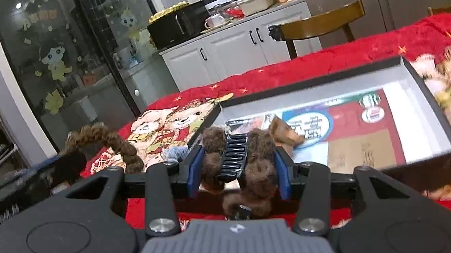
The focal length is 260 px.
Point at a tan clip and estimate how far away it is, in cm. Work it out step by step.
Location: (284, 135)
Endpoints: (269, 125), (297, 146)
Apparent size = √((297 − 269)² + (146 − 125)²) = 35 px
True size ≈ 4.3 cm
Distance = focal length × true size ÷ apparent size = 260 × 4.3 ÷ 35 = 31.9 cm
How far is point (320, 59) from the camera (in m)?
0.55
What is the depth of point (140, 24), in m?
2.28
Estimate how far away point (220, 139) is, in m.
0.15
